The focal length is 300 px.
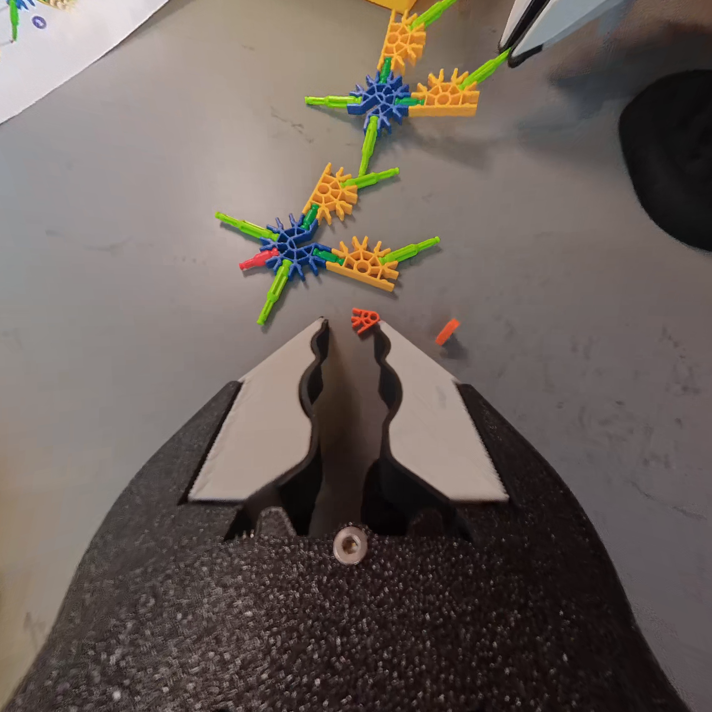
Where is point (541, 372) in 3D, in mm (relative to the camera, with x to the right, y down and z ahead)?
(97, 8, 155)

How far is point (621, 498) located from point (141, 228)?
0.914 feet

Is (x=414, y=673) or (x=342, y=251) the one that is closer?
(x=414, y=673)

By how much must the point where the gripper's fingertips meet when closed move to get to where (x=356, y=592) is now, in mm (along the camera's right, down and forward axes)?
(0, 51, -106)

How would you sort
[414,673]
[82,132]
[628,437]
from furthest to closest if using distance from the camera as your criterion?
[82,132]
[628,437]
[414,673]

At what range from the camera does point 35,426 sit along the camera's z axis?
135 mm

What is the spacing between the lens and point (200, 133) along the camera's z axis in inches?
7.10

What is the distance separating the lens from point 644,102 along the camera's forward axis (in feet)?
0.621

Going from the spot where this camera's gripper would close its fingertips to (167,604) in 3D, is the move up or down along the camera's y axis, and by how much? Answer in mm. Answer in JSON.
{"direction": "down", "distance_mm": 52}

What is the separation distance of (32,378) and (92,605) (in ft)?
0.480

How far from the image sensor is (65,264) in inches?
6.10

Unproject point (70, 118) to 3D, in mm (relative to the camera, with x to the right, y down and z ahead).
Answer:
(-169, -141, 177)

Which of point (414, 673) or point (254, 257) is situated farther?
point (254, 257)

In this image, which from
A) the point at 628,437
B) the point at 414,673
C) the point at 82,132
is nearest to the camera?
the point at 414,673

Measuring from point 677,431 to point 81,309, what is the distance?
1.002 ft

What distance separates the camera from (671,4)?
0.771 feet

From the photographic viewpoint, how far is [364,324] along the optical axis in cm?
15.4

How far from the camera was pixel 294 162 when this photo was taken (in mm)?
179

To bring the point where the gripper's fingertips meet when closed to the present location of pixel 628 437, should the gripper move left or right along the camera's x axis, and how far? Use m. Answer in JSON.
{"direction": "right", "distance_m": 0.135}

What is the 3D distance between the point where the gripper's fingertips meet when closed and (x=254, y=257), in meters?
0.065

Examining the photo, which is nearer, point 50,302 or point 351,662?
point 351,662

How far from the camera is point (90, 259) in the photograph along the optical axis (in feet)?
0.513

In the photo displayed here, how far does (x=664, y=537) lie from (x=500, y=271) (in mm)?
148

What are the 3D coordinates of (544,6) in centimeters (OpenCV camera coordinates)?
(9.3, -17.3, 14.8)

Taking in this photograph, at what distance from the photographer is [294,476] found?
0.222ft

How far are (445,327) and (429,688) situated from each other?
129mm

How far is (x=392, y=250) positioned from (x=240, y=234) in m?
0.085
